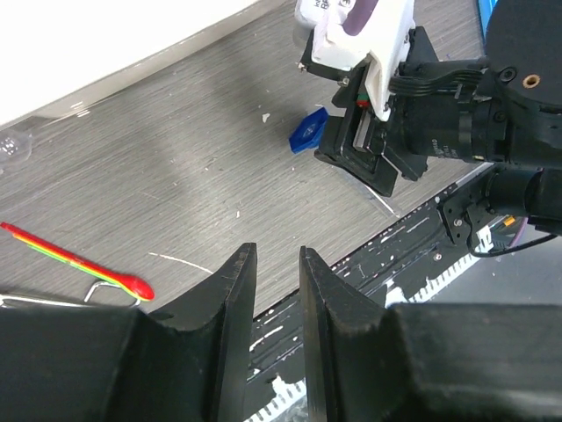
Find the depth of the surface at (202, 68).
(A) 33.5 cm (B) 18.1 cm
A
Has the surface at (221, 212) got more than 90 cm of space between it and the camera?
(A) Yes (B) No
B
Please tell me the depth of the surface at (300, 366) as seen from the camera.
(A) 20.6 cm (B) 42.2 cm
B
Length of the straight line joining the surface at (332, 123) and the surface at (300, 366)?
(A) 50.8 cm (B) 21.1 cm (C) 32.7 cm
C
